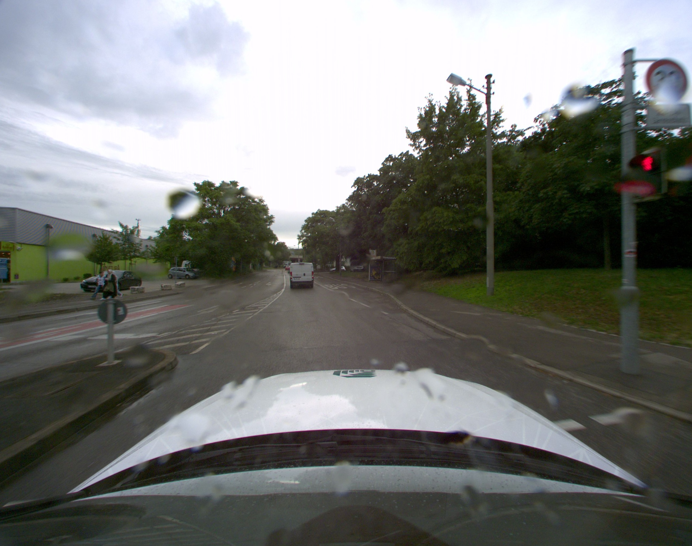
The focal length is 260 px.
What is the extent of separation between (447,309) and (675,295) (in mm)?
5452

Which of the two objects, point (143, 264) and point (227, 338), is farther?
point (143, 264)

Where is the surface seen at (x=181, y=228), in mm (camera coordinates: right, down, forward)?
(-20929, -5299, 31912)

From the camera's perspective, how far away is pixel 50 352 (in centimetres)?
567

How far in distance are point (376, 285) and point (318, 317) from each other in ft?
44.1

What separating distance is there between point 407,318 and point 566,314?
14.1ft

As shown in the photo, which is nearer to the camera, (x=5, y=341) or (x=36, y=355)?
(x=36, y=355)

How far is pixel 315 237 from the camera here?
162 ft

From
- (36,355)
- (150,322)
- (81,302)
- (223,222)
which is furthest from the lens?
(223,222)

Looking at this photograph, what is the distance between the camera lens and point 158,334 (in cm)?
693

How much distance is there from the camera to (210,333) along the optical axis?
6.89m

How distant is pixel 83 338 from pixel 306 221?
151 ft

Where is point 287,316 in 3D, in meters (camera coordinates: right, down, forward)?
(-2.27, 1.61, 9.32)

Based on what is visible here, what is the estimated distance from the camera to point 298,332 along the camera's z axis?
675 cm

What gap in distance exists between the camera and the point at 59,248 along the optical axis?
1230 inches

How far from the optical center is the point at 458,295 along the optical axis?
13151 mm

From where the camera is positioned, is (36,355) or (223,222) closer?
(36,355)

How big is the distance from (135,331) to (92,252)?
32147 millimetres

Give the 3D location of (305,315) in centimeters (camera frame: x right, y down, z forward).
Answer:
(-170, 159, 956)

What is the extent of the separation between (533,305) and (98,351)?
11876mm

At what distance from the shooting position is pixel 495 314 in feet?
26.2

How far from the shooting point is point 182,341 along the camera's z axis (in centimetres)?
614

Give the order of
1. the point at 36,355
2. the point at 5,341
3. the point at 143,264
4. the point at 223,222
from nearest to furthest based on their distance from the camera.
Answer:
the point at 36,355, the point at 5,341, the point at 223,222, the point at 143,264
